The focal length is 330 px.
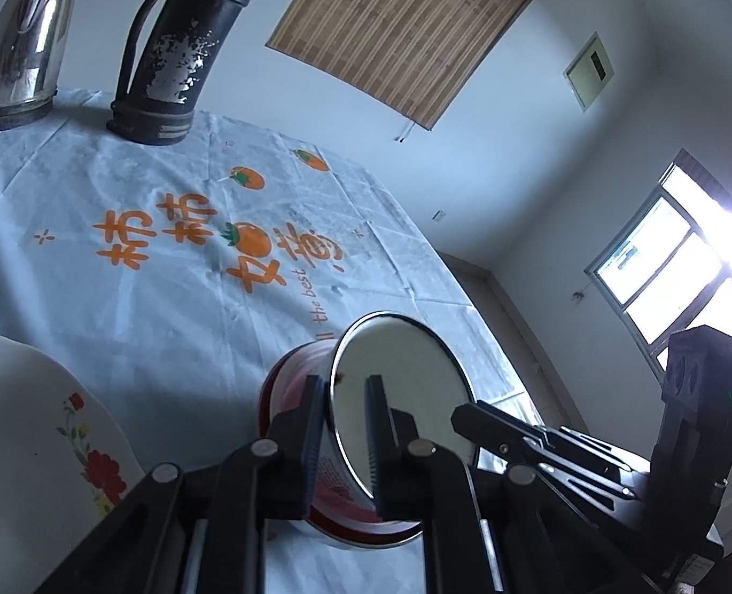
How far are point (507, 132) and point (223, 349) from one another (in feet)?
8.545

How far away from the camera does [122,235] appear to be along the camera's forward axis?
0.732 feet

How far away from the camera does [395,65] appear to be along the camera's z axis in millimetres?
1533

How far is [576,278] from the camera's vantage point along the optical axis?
272.7 centimetres

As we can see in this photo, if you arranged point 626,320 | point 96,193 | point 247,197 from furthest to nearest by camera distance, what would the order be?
point 626,320
point 247,197
point 96,193

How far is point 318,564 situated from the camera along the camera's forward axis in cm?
14.5

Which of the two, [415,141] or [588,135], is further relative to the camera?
[588,135]

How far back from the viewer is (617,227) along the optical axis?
94.48 inches

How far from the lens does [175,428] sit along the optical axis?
15.8 cm

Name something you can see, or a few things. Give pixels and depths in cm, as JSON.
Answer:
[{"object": "red bowl", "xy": [292, 381], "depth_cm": 14.6}]

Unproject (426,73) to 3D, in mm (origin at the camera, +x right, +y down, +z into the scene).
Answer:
(387, -1350, 1617)

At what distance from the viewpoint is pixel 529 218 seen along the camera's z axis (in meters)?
2.995

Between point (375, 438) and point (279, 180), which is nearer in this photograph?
point (375, 438)

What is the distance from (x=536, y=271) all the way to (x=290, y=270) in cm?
329.3

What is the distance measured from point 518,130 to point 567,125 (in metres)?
0.638

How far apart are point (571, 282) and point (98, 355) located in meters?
3.422

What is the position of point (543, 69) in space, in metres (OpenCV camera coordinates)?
(1.351, -1.693, 1.730)

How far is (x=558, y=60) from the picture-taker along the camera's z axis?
1678 mm
